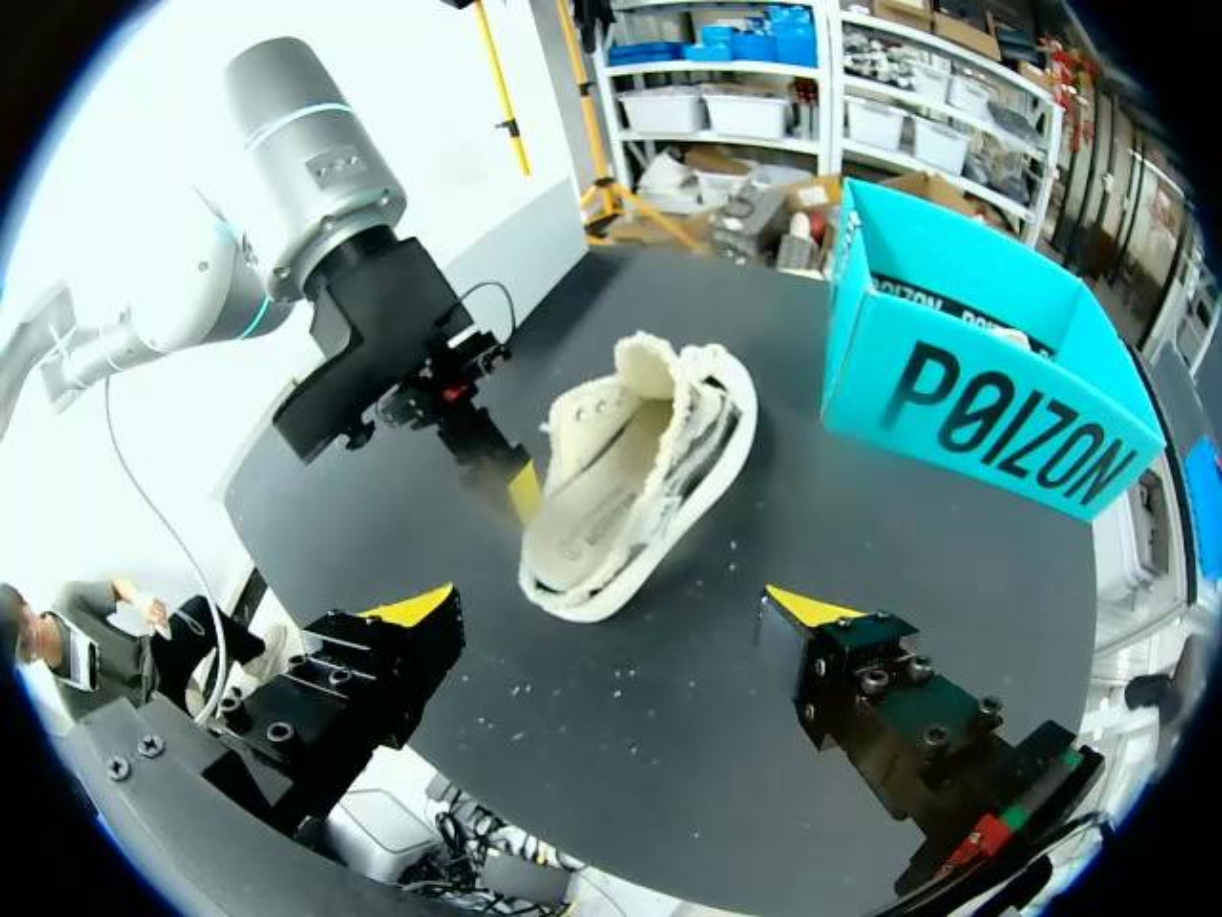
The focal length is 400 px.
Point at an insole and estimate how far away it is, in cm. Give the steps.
Position in the image: (569, 535)
Edge pixels: (540, 582), (657, 402)
Size in pixels = √((657 − 540)² + (582 − 402)²) = 215 px
Physical size ≈ 15.8 cm
Depth = focal length × physical size / size in pixels = 400 × 15.8 / 215 = 29.4 cm
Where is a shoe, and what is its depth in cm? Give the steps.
Position in the image: (608, 507)
Edge pixels: (552, 407), (687, 528)
Size in pixels = √((687 − 552)² + (528 − 407)²) = 181 px
Physical size ≈ 13.1 cm
Depth = focal length × physical size / size in pixels = 400 × 13.1 / 181 = 29.0 cm
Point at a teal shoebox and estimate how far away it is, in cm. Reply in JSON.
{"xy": [930, 400], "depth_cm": 24.8}
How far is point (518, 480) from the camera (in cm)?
22.8
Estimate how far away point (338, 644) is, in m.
0.061
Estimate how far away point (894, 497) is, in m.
0.287
